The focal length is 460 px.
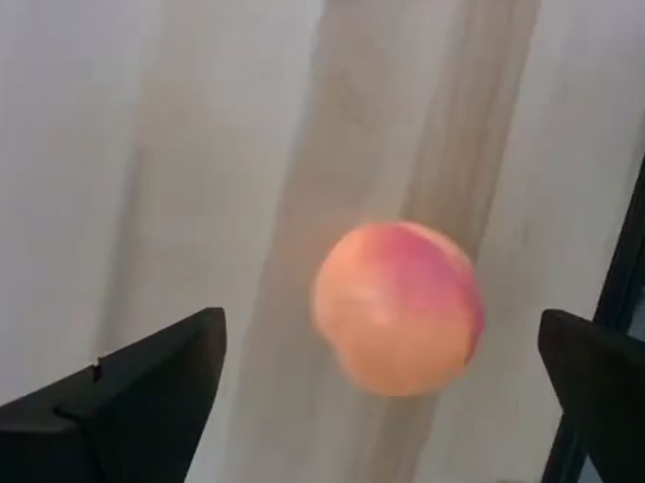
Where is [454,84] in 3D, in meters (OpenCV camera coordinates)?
(0.056, -0.066, 0.191)

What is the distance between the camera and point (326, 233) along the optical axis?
186mm

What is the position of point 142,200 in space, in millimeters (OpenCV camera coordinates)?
(-64, -15, 166)

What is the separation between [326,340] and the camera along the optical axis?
0.194 m

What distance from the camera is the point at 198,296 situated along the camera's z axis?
17.7 centimetres

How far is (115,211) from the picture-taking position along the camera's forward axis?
164mm

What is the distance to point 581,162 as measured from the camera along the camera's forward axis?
21.6 cm

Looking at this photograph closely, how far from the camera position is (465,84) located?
19.2 cm

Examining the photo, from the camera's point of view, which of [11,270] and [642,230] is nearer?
[11,270]

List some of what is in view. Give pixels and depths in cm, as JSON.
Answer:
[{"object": "round peach-pink toy fruit", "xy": [398, 308], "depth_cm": 14.7}]

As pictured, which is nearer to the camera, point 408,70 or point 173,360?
point 173,360

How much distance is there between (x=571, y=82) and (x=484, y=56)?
0.162 ft

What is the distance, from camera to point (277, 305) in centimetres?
18.6

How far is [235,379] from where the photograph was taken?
0.187 m

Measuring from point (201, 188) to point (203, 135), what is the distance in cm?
1.9

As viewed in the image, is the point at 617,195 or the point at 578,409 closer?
the point at 578,409

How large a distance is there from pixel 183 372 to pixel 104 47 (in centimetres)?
12.3

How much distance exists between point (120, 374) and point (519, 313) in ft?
0.643
